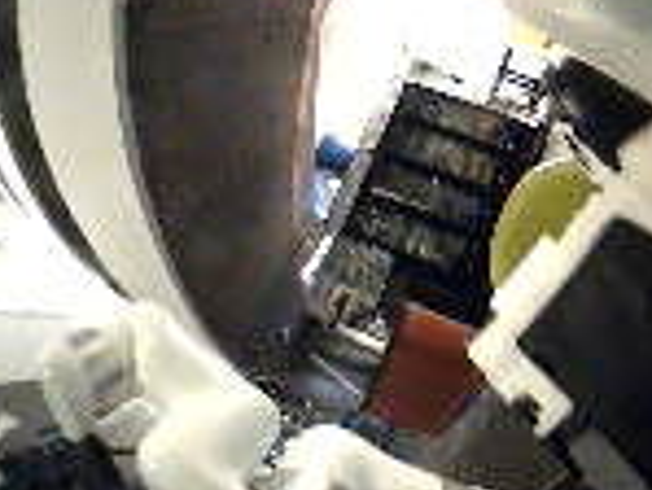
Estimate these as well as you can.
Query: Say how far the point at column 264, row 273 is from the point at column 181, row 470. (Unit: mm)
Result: approx. 3707 mm
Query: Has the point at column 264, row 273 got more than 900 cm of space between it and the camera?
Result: no
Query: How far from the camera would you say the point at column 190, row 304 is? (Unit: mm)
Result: approx. 2804 mm
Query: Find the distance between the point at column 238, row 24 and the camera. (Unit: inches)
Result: approx. 73 in
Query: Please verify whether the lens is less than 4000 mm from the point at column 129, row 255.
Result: yes
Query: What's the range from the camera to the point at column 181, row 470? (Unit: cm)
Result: approx. 23 cm
